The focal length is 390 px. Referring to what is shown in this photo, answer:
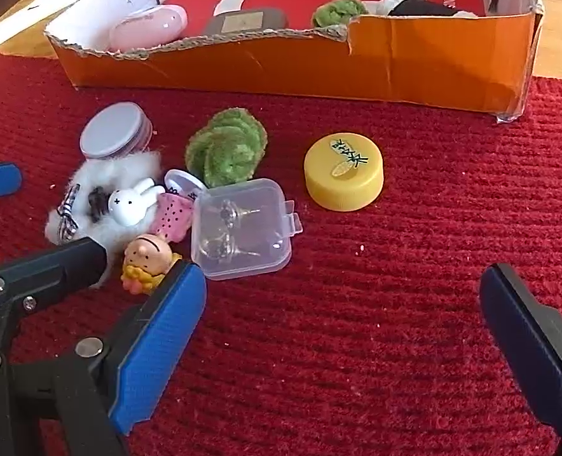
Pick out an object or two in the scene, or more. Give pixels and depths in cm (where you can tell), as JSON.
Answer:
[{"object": "clear plastic case", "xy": [242, 232]}, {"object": "red knitted mat", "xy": [534, 263], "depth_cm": 11.5}, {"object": "orange cardboard box", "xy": [344, 67], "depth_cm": 14.7}, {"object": "yellow cap", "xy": [344, 171], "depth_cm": 13.7}]

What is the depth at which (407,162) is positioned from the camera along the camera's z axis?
0.15m

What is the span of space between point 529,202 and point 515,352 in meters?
0.07

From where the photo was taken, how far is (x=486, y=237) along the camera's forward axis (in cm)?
12.5

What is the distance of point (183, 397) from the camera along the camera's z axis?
0.12 m

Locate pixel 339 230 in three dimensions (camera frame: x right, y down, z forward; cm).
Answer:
(2.1, 0.1, 13.9)

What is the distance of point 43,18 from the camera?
373 mm

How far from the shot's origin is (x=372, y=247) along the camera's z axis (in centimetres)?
13.3

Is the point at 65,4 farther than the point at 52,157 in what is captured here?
Yes

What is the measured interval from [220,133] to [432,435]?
0.401 ft

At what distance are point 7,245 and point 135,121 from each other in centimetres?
9.6

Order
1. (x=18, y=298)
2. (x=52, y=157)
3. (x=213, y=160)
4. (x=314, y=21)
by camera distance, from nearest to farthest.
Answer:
1. (x=18, y=298)
2. (x=213, y=160)
3. (x=314, y=21)
4. (x=52, y=157)

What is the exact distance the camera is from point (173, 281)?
0.10 m

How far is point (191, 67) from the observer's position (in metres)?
0.17

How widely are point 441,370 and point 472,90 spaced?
0.11 meters

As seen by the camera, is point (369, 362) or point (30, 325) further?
point (30, 325)

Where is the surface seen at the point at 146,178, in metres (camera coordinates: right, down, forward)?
(-0.056, -0.019, 0.155)

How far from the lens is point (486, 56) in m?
0.12
